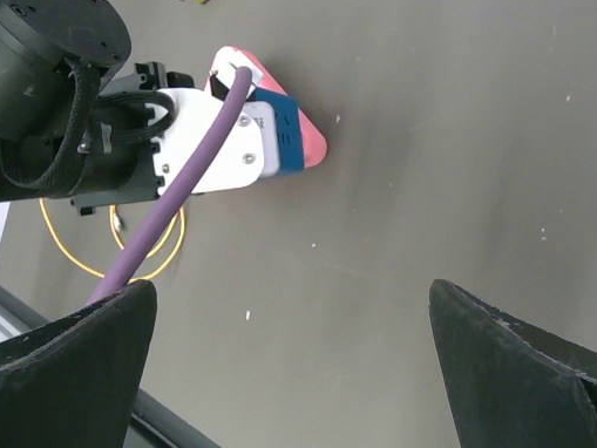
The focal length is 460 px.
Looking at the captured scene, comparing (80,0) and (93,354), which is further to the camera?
(80,0)

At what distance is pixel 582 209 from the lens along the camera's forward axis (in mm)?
268

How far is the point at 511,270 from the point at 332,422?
0.171 meters

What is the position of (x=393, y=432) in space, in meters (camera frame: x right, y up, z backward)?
(0.065, -0.143, -0.314)

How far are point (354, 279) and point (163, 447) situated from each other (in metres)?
0.268

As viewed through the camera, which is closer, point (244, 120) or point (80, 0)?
point (80, 0)

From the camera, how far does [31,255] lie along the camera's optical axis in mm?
670

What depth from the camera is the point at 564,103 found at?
0.926 ft

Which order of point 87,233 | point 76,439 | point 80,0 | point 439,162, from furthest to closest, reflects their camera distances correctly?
point 87,233, point 439,162, point 80,0, point 76,439

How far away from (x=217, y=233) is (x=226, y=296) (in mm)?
62

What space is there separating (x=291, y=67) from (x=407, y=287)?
9.01 inches

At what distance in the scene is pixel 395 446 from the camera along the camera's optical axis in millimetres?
311

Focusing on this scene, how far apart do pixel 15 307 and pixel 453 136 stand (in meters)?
0.667

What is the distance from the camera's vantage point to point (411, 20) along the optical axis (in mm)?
356

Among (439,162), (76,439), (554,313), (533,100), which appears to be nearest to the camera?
(76,439)

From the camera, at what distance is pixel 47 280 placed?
2.062 feet

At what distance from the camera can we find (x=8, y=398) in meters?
0.074

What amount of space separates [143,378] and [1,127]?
0.355 m

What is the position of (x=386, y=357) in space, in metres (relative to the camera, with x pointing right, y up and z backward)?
(0.062, -0.095, -0.325)

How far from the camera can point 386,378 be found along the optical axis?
1.058 ft

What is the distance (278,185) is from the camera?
0.409 m

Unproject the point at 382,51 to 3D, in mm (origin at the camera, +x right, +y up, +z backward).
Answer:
(68, 139, -367)

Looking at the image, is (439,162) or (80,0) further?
(439,162)
